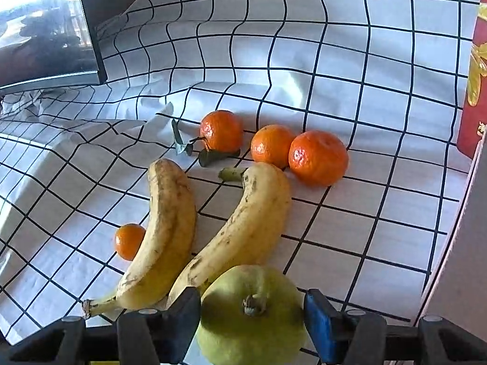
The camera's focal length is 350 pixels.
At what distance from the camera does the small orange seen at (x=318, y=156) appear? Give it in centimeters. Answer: Roughly 26.6 cm
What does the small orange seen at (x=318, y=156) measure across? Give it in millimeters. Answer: Roughly 49 mm
